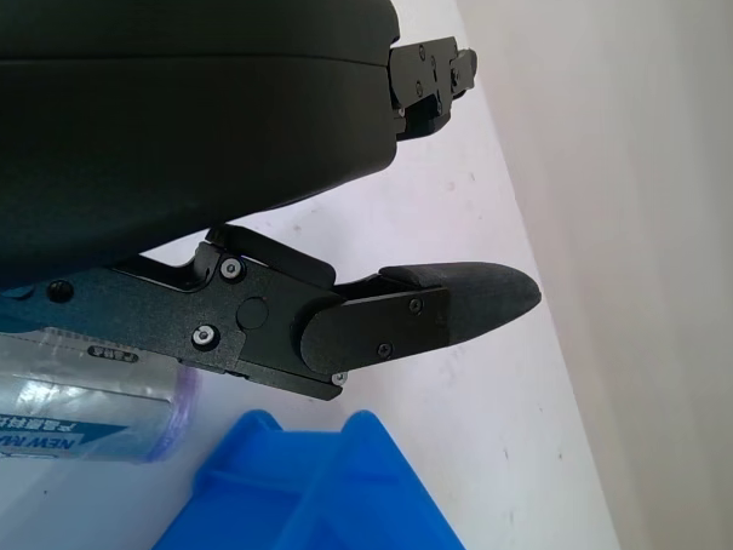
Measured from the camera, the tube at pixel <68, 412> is 11.4 cm away.
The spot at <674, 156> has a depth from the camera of 40.4 cm.
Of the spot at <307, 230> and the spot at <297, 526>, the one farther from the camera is the spot at <307, 230>.
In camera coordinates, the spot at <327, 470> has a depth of 15.2 cm.
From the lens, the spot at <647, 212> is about 43.3 cm away.
